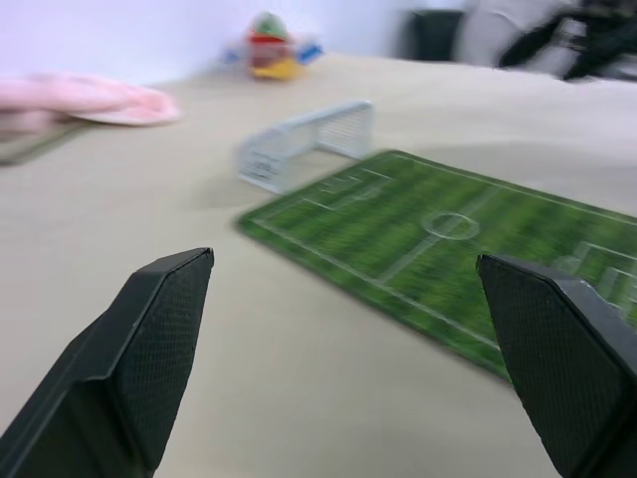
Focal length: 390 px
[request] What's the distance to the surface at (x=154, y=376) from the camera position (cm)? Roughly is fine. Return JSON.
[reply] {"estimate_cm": 7}
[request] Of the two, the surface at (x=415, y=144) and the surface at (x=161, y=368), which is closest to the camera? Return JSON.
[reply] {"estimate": "surface at (x=161, y=368)"}
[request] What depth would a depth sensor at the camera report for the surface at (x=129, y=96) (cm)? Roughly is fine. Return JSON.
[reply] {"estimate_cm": 52}
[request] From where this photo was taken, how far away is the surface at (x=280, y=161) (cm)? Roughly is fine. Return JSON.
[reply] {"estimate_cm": 31}
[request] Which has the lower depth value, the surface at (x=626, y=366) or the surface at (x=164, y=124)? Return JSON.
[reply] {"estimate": "surface at (x=626, y=366)"}
